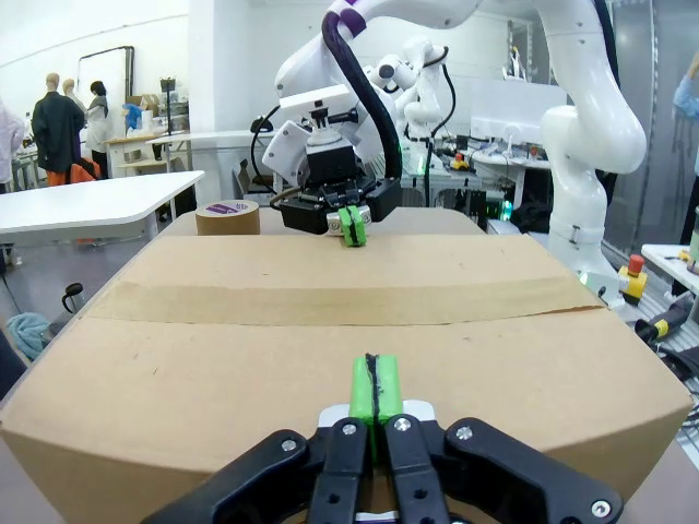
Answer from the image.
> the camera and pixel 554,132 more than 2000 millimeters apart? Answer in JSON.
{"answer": false}
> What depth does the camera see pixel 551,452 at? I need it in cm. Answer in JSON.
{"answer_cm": 12.5}
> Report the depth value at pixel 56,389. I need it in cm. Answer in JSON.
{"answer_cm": 14.2}
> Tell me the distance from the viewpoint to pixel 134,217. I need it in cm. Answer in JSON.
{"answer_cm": 84.1}
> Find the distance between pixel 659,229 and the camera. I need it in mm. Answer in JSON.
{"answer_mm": 2802}
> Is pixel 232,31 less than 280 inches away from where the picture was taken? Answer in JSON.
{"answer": true}
